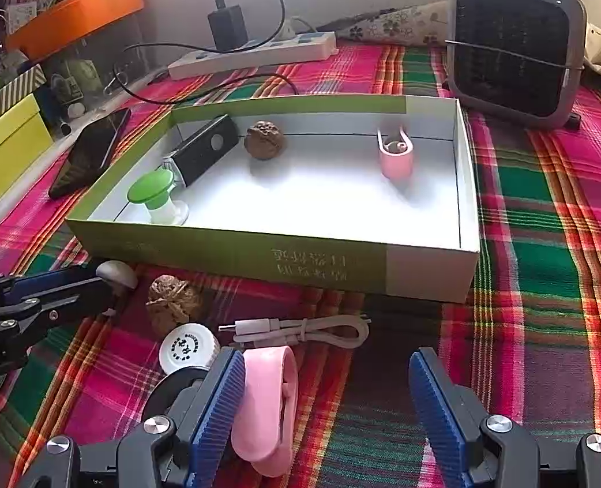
Report the depth value at the box at (268, 259). Answer in mm. Format: JSON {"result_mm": 164}
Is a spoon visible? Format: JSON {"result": false}
